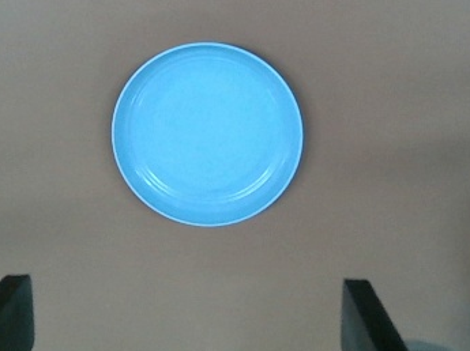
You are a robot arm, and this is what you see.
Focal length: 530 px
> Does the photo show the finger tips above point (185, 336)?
Yes.
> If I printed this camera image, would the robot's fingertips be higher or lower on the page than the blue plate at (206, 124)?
Lower.
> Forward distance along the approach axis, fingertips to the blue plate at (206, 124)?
About 400 millimetres.
